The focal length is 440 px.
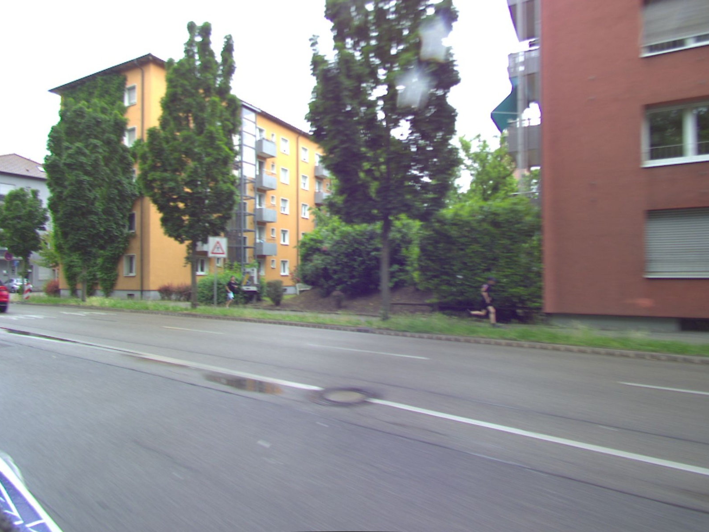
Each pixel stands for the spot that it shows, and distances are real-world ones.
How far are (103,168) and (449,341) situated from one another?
945 inches

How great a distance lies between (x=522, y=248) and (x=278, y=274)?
97.2ft

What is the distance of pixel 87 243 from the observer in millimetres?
23959

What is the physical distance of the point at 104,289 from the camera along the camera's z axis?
1176 inches

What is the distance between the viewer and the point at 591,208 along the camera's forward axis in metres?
11.7

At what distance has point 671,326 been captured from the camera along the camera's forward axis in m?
11.0

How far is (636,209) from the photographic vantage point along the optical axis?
11.3 m

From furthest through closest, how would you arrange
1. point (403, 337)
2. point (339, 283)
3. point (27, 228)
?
point (27, 228) > point (339, 283) > point (403, 337)

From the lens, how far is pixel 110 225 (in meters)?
24.7

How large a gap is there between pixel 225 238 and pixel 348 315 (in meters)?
6.20

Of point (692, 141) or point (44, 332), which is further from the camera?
point (44, 332)

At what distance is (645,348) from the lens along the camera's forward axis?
28.6 ft

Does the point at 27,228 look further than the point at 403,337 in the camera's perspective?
Yes

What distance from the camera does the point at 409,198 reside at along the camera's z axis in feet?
46.0

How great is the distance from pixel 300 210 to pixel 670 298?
35254mm

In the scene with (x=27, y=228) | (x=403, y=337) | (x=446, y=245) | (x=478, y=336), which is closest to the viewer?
(x=478, y=336)

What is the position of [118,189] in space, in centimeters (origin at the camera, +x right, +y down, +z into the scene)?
(-1334, -422, 2480)

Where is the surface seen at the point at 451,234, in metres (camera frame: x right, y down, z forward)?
(3.02, -0.95, 13.85)

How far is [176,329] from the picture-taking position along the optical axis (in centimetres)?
1321

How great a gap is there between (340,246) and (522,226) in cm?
779

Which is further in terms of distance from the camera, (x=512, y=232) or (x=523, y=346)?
(x=512, y=232)

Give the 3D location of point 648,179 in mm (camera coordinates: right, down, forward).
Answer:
(7383, -2109, 11164)

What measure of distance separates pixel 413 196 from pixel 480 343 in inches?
197
